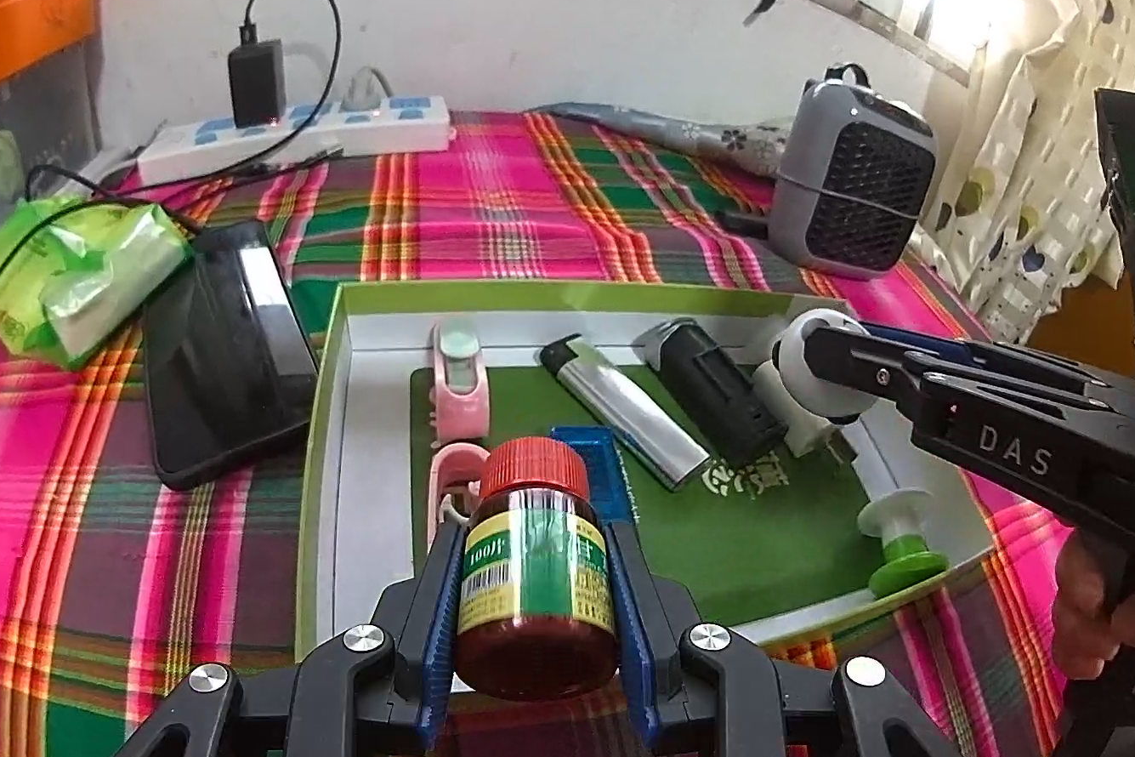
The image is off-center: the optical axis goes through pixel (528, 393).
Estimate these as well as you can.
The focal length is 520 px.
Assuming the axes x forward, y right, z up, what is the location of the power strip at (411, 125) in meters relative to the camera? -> [0.341, -0.087, 0.204]
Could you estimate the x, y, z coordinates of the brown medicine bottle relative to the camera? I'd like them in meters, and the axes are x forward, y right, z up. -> [0.087, 0.001, -0.040]
